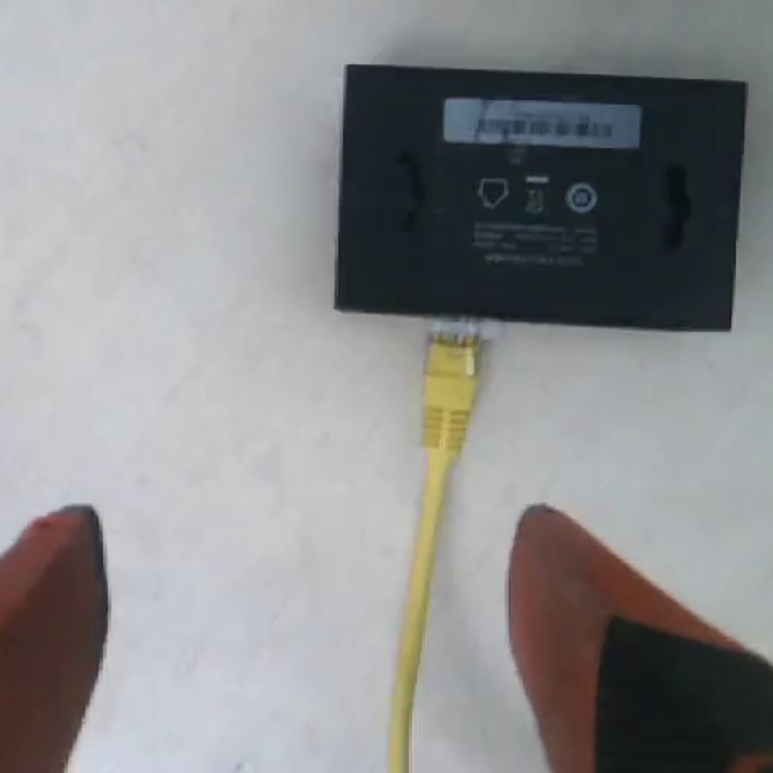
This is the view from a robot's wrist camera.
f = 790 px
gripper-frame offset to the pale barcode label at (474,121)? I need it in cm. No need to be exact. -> It's 3 cm to the right, 6 cm up and 7 cm forward.
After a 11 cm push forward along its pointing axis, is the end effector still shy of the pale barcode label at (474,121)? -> no
